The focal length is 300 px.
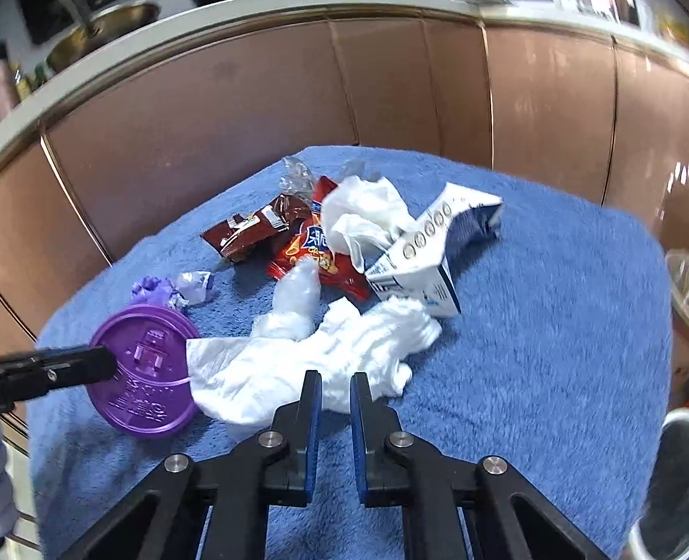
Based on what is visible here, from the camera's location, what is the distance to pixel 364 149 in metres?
0.444

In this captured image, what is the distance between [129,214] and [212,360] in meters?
0.468

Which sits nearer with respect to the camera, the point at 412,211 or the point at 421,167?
the point at 412,211

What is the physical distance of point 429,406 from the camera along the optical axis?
0.144m

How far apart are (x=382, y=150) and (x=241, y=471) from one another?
0.442 m

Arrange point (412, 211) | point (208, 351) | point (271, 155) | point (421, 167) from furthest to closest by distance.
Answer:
point (271, 155)
point (421, 167)
point (412, 211)
point (208, 351)

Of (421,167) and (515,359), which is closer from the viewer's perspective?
(515,359)

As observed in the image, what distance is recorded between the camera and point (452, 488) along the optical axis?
0.057 m

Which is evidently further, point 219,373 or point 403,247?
point 403,247

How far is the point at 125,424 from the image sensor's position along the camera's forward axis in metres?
0.125

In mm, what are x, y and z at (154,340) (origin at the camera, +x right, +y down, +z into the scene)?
(-106, 32, 143)

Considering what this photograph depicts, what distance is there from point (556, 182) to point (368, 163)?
0.801 meters

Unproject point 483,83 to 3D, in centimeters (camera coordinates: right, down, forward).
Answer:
(46.1, -66.2, 77.8)

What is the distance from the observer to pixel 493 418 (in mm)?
130

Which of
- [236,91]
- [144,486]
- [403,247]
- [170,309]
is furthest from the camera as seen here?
[236,91]

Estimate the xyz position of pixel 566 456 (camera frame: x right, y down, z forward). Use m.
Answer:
(0.113, 0.085, 0.101)

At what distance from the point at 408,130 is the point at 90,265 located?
78.0 centimetres

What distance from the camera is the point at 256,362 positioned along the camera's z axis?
0.422 ft

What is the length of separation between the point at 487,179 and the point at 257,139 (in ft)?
1.354

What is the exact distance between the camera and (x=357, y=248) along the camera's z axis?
0.188m

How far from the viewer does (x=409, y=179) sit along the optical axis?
34.1 centimetres

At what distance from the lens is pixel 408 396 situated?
0.499 ft

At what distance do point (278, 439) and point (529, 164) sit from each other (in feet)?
3.661
